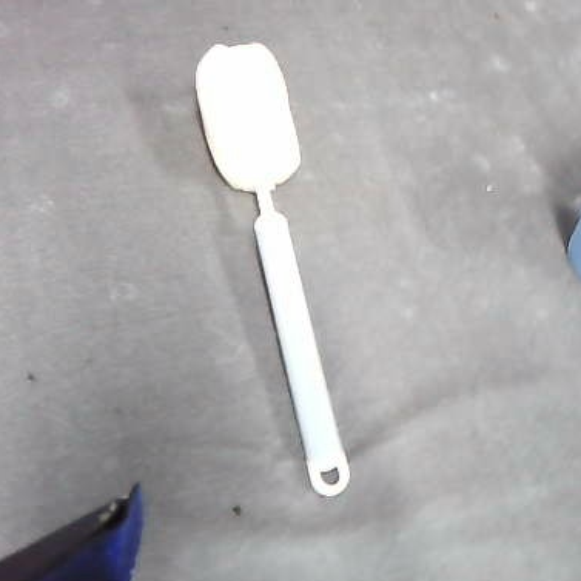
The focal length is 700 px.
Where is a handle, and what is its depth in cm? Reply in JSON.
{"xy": [327, 466], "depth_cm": 36.0}
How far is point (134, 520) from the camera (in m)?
0.13
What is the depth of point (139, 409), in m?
0.36
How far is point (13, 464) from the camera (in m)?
0.33
